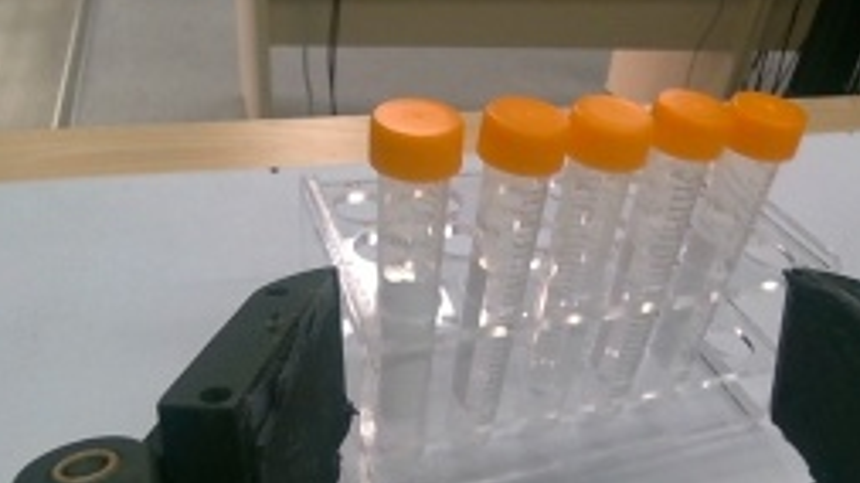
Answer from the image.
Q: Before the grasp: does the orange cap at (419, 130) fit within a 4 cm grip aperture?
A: yes
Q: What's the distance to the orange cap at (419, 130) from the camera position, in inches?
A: 6.2
